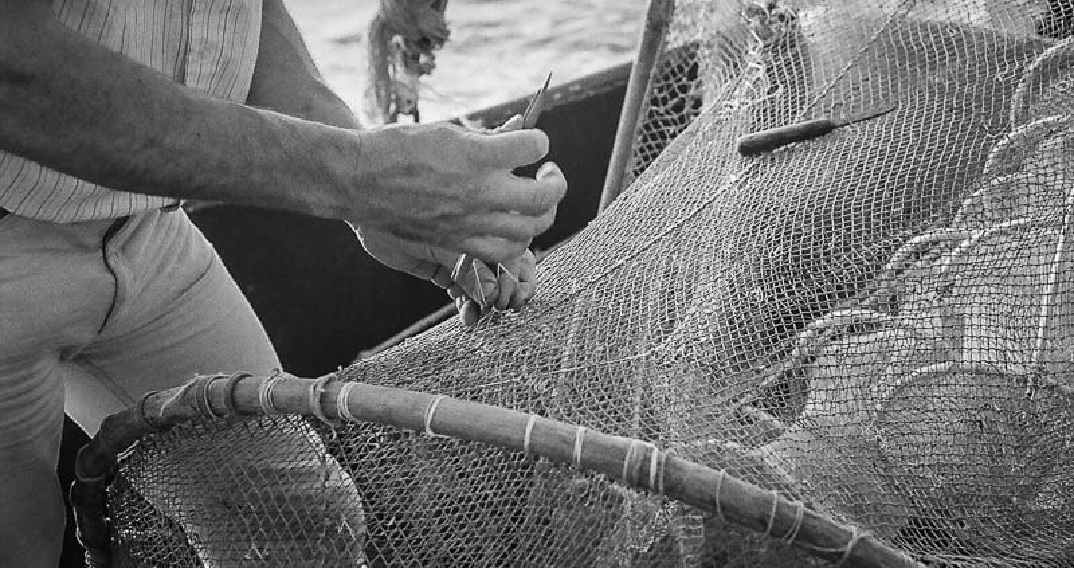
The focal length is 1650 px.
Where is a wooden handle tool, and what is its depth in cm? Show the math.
Pixel: (798, 132)
Endpoints: (739, 147), (897, 106)
Apparent size = √((897 - 739)² + (147 - 106)²) = 163 px
Real size ≈ 18.0 cm
Distance = focal length × real size / apparent size = 1650 × 18.0 / 163 = 182.2 cm
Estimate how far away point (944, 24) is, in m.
1.922
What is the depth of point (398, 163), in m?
1.367
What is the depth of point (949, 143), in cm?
176.0
